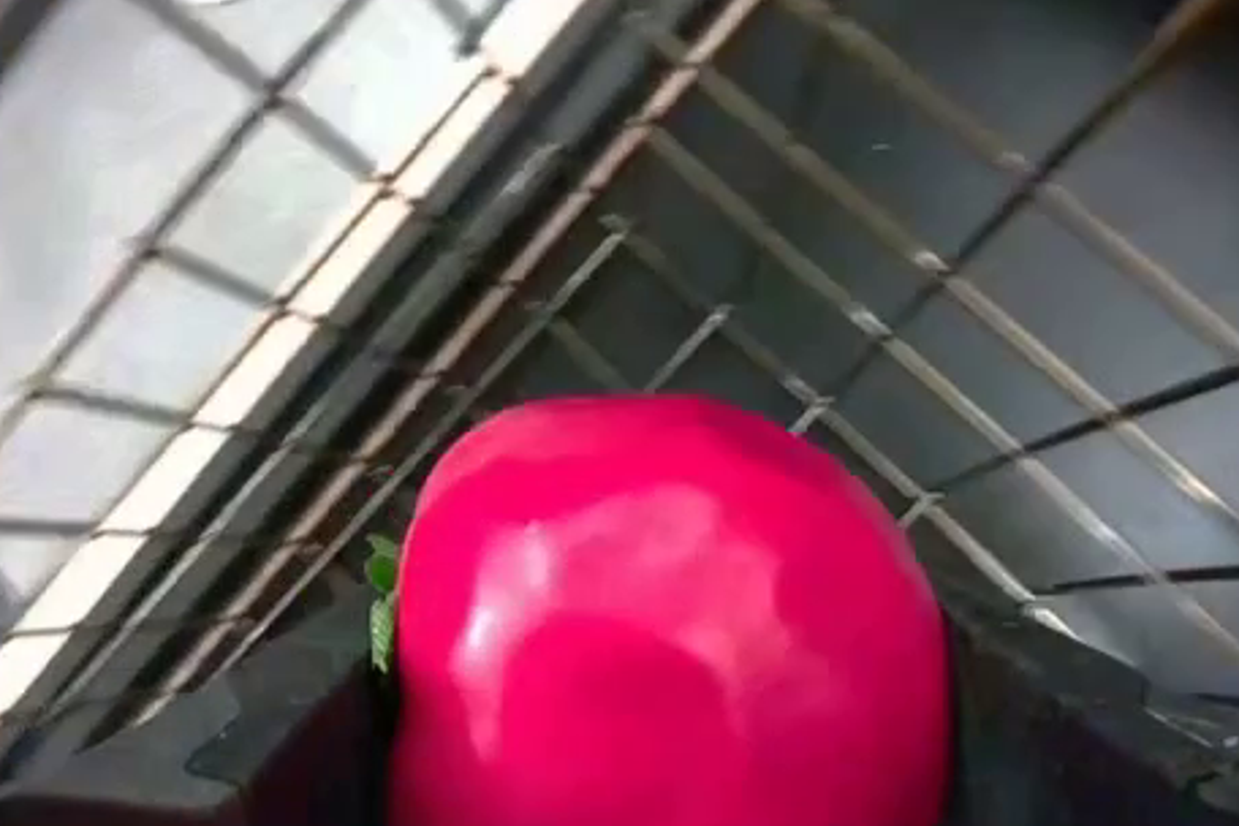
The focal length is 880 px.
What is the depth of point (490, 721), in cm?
7.5
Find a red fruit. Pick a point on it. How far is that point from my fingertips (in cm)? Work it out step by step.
Where the fingertips would meet: pixel (657, 605), depth ≈ 11.0 cm
Red fruit: pixel (672, 743), depth ≈ 7.3 cm
Ahead = object depth - fingertip depth = 7.3 - 11.0 = -3.7 cm
Right of the fingertips ≈ -0.2 cm
Down from the fingertips ≈ 0.5 cm
Total distance = √(ahead² + right² + down²) = √((-3.7)² + (-0.2)² + 0.5²) = 3.7 cm
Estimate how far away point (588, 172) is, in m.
0.189
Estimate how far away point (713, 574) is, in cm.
7.5
